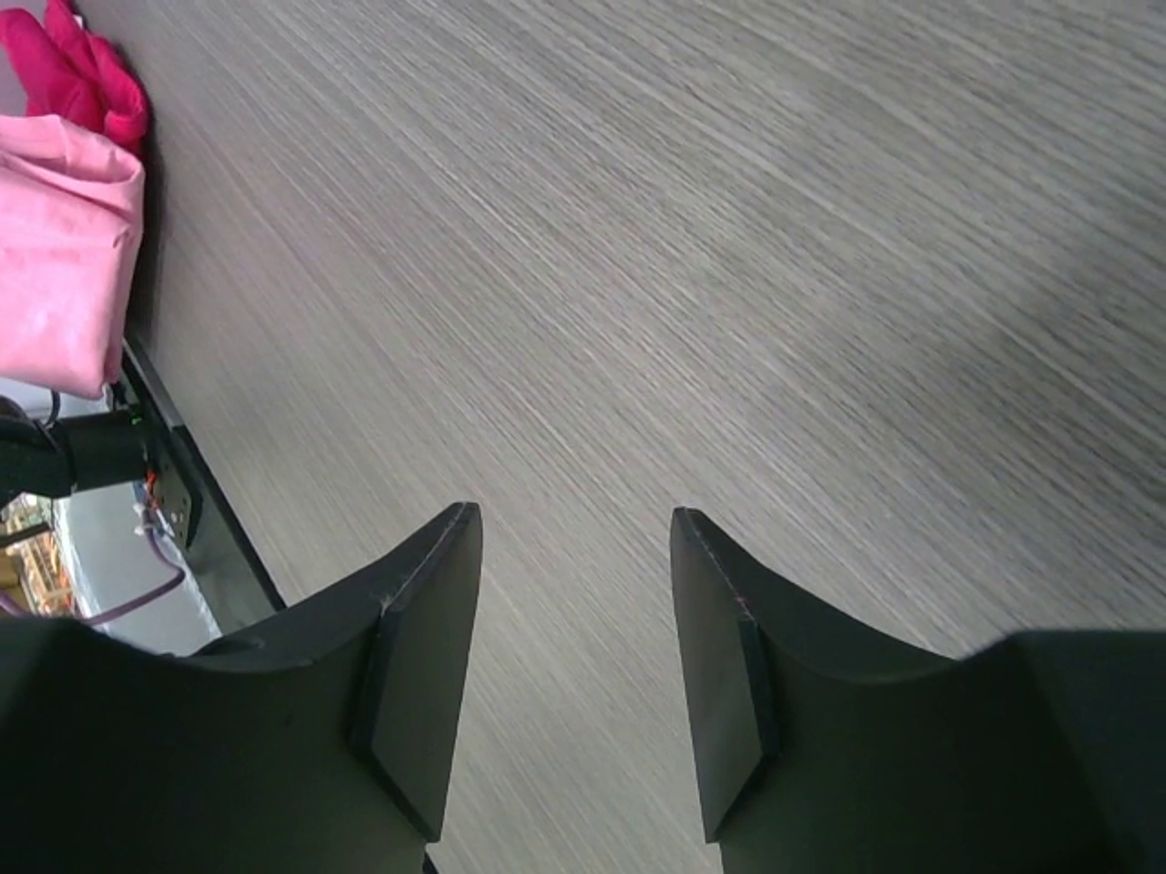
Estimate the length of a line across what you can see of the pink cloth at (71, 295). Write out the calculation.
Physical span: about 19.6 cm
Opposite edges: (71, 124), (71, 392)
Apparent span = 392 - 124 = 268 px
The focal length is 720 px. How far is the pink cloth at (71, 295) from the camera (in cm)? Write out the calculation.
Depth = focal length * physical span / apparent span = 720 * 19.6 / 268 = 52.7 cm
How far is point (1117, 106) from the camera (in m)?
0.14
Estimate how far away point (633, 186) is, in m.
0.22
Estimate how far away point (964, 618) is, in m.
0.18
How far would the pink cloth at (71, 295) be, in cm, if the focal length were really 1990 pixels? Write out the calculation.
Depth = focal length * physical span / apparent span = 1990 * 19.6 / 268 = 145.5 cm
